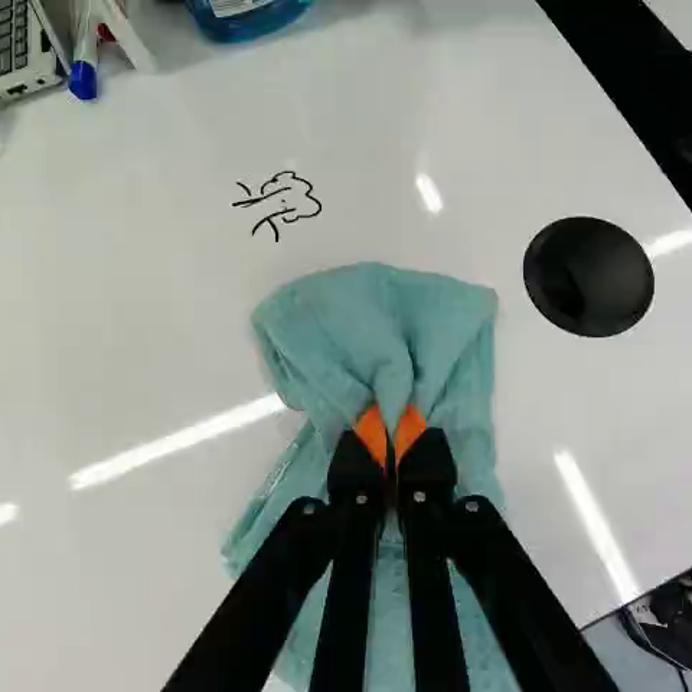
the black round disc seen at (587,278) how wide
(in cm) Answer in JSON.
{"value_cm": 9.1}
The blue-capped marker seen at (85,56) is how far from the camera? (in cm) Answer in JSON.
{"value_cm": 27.3}
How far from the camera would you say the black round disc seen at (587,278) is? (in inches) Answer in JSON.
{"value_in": 9.4}
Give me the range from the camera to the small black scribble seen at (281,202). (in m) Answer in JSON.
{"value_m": 0.255}
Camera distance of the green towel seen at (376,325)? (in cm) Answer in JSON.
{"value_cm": 19.8}
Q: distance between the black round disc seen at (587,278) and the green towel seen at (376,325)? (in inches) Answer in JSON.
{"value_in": 6.1}
